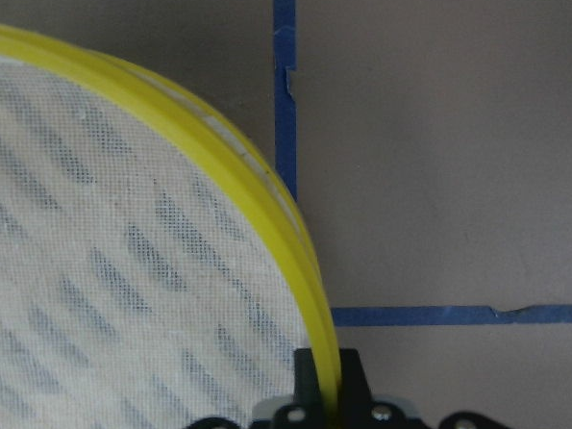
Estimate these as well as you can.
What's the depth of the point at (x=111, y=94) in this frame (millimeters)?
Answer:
roughly 125 millimeters
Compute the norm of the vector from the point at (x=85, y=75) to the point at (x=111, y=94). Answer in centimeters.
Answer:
roughly 0.9 centimeters
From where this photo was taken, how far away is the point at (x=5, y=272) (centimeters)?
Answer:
roughly 18.7 centimeters
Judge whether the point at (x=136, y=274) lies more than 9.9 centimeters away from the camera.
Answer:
yes
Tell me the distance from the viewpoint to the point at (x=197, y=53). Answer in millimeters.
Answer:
roughly 202 millimeters
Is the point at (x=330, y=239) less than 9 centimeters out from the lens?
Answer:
no
